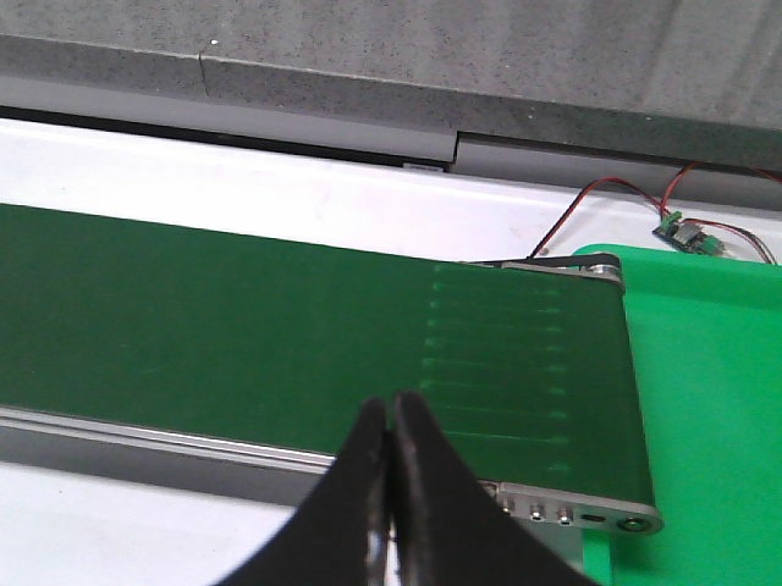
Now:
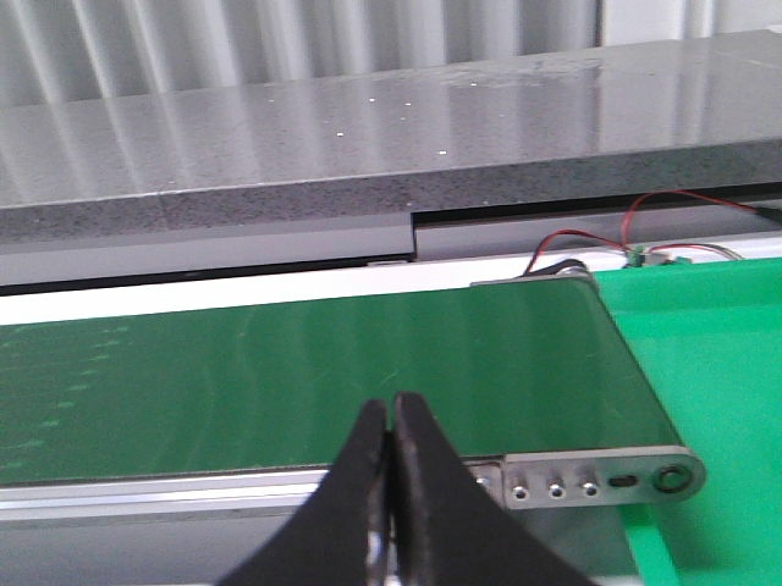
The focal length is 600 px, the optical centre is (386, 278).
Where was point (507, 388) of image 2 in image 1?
[516, 405]
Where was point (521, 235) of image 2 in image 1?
[564, 169]
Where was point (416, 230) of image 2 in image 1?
[459, 142]
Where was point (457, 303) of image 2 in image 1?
[487, 285]
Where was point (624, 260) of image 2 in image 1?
[658, 220]
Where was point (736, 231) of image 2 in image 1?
[777, 207]
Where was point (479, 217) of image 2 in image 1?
[527, 143]
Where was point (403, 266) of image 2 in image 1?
[439, 178]
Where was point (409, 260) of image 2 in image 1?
[445, 169]
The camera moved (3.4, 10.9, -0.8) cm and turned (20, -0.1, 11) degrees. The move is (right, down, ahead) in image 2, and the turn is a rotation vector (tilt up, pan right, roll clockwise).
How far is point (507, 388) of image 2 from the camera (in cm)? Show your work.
Match in image 1: (516, 405)
Lens distortion: small
Without the rotation = (516, 405) rotated by (-20, 0.1, -11) degrees = (583, 617)
Parallax in y = 617 - 388 = 229 px
Pixels from centre = 617 - 278 = 339 px
Depth = (focal length × move down - pixels from centre × move ahead) / parallax = (600 × 10.9 - 339 × (-0.8)) / 229 = (6540 - (-271.2)) / 229 = 6811.2 / 229 = 29.7 cm
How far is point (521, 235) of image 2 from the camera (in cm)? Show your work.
Match in image 1: (564, 169)
Lens distortion: small
Without the rotation = (564, 169) rotated by (-20, 0.1, -11) degrees = (559, 347)
Parallax in y = 347 - 235 = 112 px
Pixels from centre = 347 - 278 = 69 px
Depth = (focal length × move down - pixels from centre × move ahead) / parallax = (600 × 10.9 - 69 × (-0.8)) / 112 = (6540 - (-55.2)) / 112 = 6595.2 / 112 = 58.9 cm
